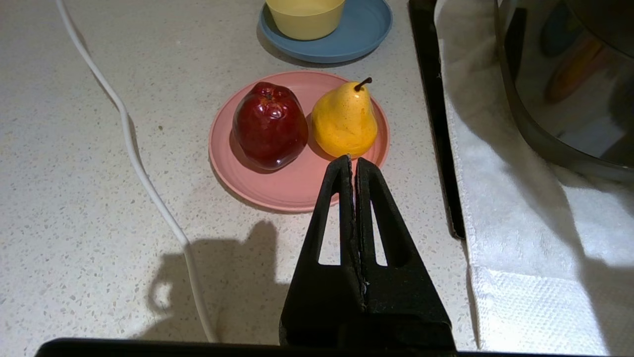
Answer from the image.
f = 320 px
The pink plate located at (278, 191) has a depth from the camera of 0.32 m.
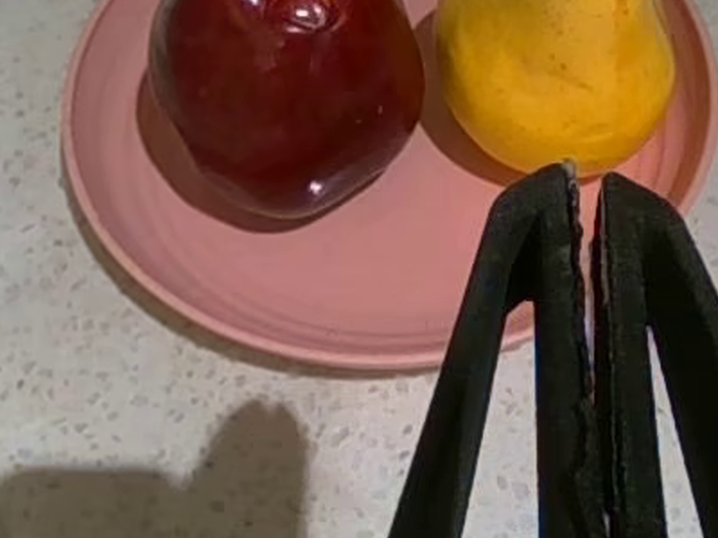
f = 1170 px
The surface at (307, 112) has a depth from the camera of 0.29 m.
